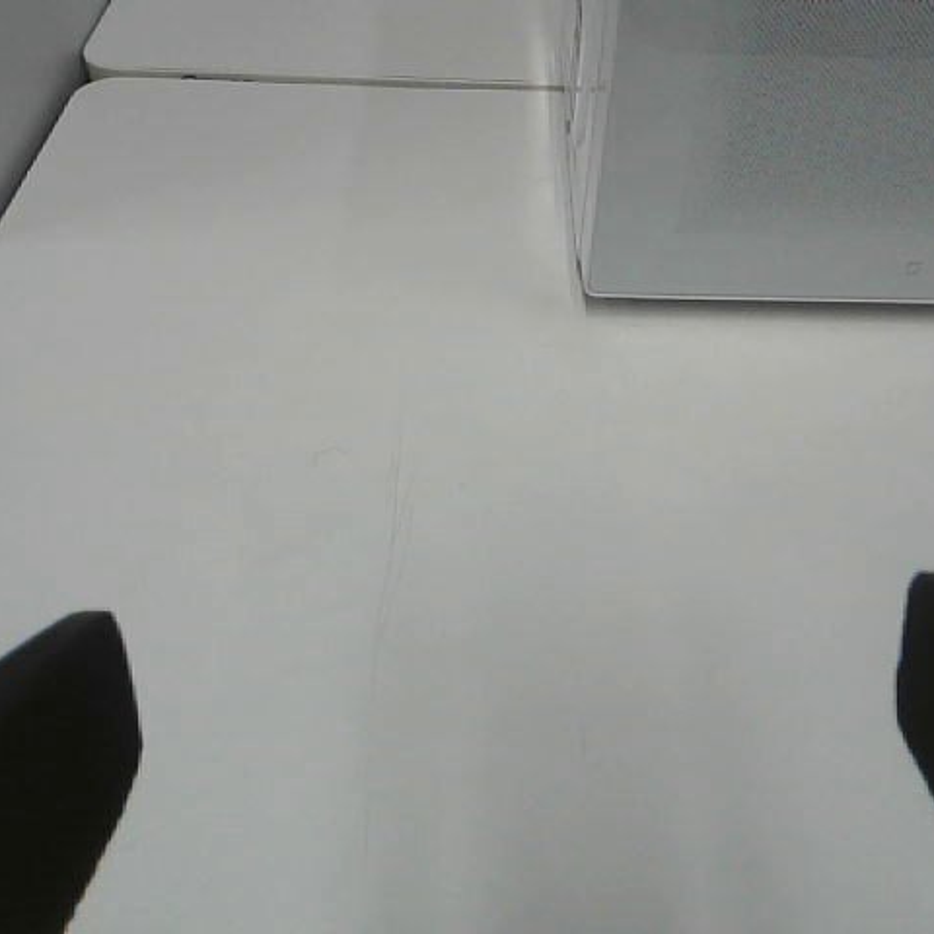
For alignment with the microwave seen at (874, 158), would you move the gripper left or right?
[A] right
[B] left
A
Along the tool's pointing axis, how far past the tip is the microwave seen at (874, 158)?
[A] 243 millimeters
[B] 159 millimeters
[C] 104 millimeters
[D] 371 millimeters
D
